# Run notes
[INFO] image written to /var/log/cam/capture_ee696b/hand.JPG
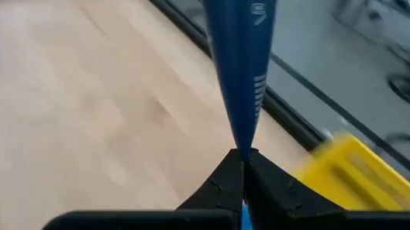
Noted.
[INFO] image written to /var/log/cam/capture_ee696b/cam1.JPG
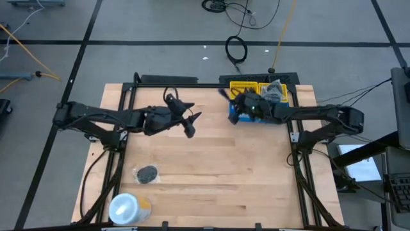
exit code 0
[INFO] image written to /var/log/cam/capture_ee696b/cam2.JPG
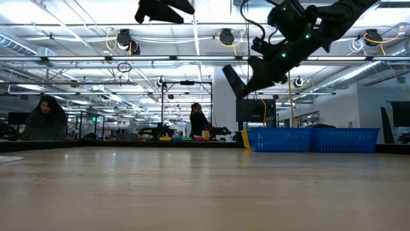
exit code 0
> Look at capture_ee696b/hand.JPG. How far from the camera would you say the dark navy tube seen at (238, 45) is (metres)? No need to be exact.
0.08 m.
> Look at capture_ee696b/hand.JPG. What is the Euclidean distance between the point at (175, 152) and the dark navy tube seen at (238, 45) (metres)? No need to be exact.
0.21 m.
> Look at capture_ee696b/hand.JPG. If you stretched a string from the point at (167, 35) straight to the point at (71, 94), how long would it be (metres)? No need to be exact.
0.17 m.
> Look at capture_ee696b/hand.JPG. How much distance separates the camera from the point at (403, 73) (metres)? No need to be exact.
1.84 m.
